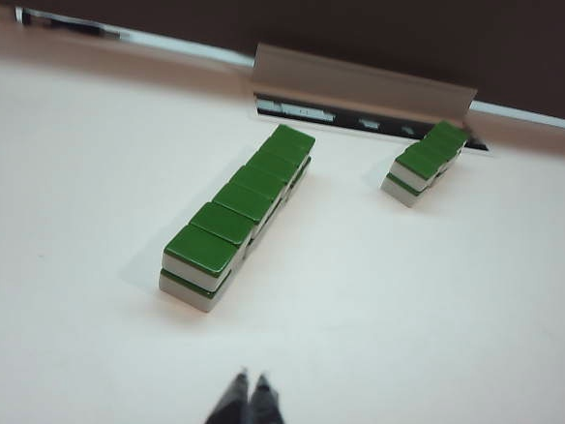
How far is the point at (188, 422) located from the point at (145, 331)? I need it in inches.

3

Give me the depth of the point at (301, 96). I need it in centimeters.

65

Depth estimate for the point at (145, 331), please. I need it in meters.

0.30

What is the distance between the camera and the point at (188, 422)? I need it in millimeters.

268

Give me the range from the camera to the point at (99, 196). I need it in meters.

0.39

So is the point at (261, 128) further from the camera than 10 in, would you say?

yes

